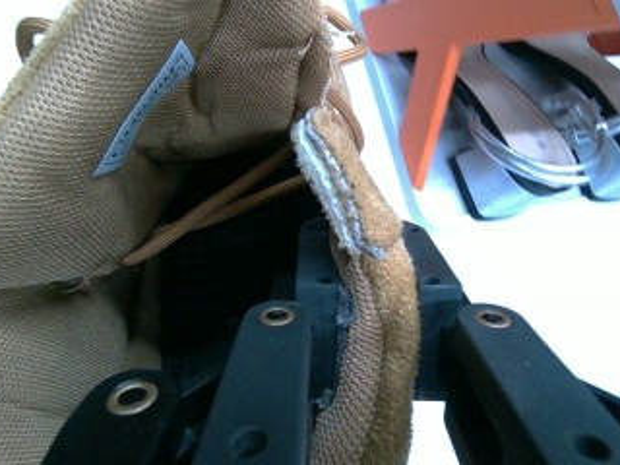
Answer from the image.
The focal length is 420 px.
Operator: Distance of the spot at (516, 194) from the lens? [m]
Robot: 0.258 m.
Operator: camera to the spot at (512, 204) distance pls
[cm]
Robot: 26.8 cm.
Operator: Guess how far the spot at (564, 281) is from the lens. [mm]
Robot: 306 mm.
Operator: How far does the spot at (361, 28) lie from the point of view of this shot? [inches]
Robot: 12.0 in.
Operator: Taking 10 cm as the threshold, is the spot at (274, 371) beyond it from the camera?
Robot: No.
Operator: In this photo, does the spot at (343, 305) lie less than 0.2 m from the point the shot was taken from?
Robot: Yes.
